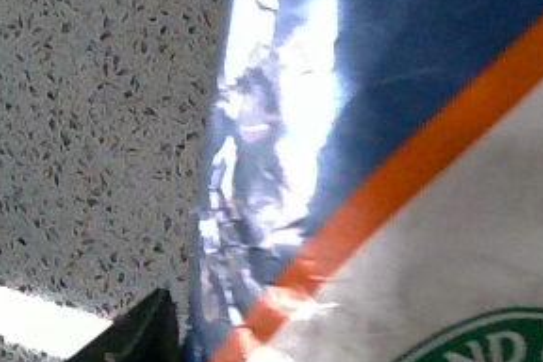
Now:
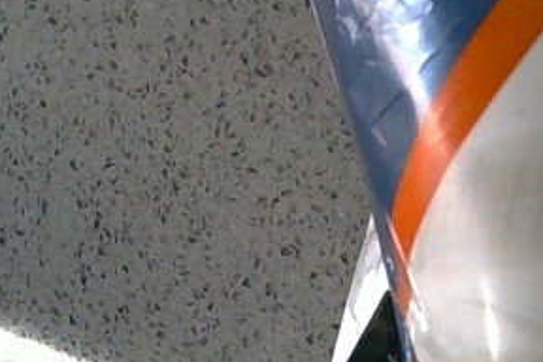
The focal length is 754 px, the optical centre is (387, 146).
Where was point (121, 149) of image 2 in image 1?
[0, 101]
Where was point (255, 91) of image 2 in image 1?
[143, 14]
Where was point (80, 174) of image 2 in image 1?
out of view
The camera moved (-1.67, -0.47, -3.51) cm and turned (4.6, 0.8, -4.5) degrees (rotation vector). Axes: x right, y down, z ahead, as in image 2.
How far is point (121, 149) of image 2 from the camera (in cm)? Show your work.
In image 1: (0, 101)
Lens distortion: small
With the camera's turn undone = (0, 101) rotated by (-4.6, -0.8, 4.5) degrees = (-10, 131)
Shift in x = -10 - 121 = -131 px
Pixels from centre = -10 - 387 = -397 px
Depth = (focal length * move right - pixels from centre * move ahead) / shift = (754 * (-1.67) - (-397) * (-3.51)) / (-131) = (-1259.18 - 1393.47) / (-131) = -2652.65 / (-131) = 20.2 cm
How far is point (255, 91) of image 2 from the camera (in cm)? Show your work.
In image 1: (143, 14)
Lens distortion: small
With the camera's turn undone = (143, 14) rotated by (-4.6, -0.8, 4.5) degrees = (143, 56)
Shift in x = 143 - 255 = -112 px
Pixels from centre = 143 - 387 = -244 px
Depth = (focal length * move right - pixels from centre * move ahead) / shift = (754 * (-1.67) - (-244) * (-3.51)) / (-112) = (-1259.18 - 856.44) / (-112) = -2115.62 / (-112) = 18.9 cm
